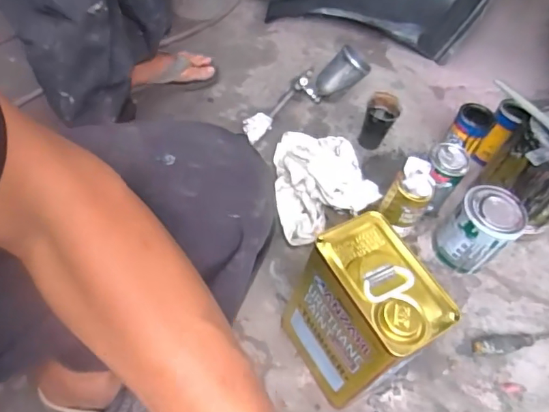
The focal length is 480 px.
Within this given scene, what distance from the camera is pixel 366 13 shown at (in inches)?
46.55

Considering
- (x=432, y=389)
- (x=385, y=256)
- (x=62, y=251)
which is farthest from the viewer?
(x=432, y=389)

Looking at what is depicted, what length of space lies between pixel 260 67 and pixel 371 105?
317mm

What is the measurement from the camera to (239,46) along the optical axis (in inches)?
47.96

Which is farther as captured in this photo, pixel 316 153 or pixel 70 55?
pixel 316 153

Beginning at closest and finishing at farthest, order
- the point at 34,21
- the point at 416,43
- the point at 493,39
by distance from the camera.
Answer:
the point at 34,21 → the point at 416,43 → the point at 493,39

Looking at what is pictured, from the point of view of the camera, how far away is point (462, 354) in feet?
2.590

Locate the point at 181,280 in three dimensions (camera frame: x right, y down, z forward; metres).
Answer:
(-0.052, 0.041, 0.263)

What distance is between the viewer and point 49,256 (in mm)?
259

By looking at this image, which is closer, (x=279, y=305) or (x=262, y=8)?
(x=279, y=305)

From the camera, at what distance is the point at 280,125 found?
1.043 meters

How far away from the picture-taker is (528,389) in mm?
775

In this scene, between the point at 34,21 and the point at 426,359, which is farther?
the point at 426,359

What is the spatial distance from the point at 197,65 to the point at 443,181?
1.871ft

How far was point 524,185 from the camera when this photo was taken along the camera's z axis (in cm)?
83.9

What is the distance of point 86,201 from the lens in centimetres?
24.8

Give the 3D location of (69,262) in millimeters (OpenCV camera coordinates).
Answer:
(-109, 30, 252)

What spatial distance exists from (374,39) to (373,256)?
0.830 metres

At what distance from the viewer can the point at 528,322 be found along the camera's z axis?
842 mm

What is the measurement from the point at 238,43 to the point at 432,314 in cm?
90.1

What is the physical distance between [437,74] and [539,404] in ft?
2.600

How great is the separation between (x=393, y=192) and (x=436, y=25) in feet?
1.859

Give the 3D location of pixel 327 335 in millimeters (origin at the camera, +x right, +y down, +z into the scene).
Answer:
(69, 170, 630)
